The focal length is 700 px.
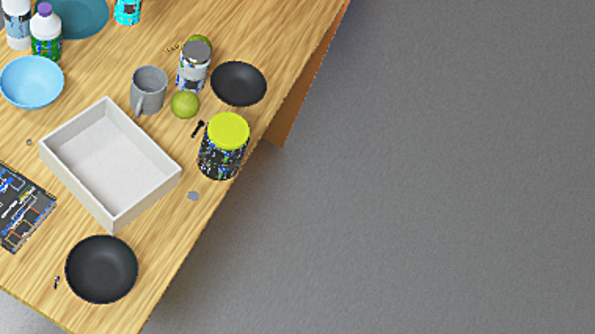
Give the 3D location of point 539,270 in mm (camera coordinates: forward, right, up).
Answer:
(2438, 740, -320)

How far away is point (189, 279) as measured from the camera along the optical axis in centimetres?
209.4

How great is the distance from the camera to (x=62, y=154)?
1392 mm

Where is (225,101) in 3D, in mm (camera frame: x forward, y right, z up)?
(1557, -161, 147)

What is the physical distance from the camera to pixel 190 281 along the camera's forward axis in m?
2.09

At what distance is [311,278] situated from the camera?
2.21 m

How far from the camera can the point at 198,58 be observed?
146.0 cm

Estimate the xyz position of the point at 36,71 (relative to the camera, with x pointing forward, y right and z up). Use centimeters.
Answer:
(145.8, -56.8, 20.9)

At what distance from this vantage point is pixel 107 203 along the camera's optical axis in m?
1.37

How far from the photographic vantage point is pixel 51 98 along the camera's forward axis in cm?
144.3

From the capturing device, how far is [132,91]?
1.45 m

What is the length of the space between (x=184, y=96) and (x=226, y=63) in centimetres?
16.1

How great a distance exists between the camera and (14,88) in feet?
4.71
